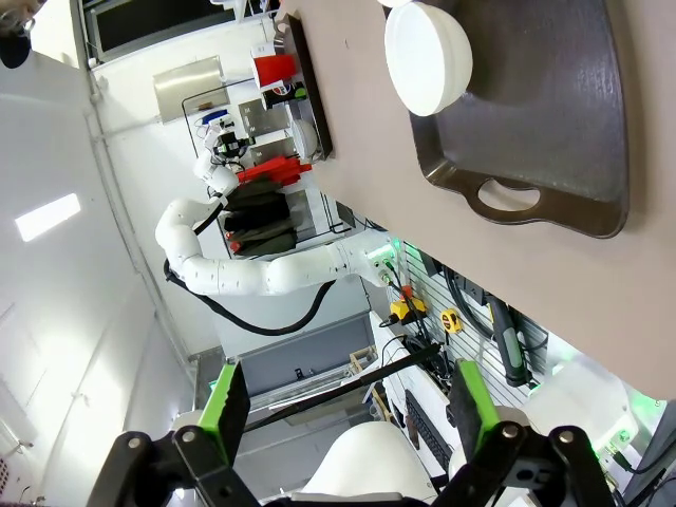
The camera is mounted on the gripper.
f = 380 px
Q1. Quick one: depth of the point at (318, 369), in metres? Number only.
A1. 5.15

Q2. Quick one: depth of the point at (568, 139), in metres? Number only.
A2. 0.25

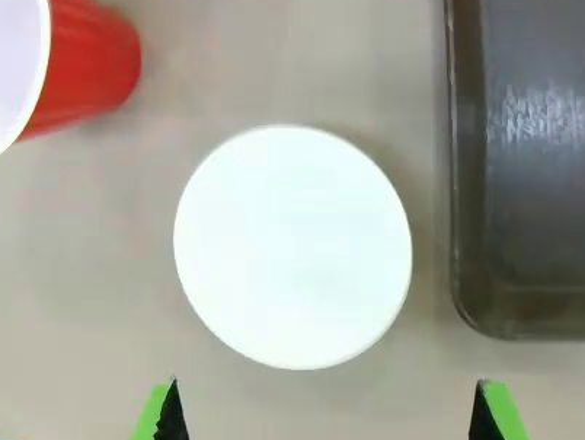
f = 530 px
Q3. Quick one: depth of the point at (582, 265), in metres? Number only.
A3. 0.25

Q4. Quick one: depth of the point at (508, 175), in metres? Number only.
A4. 0.25

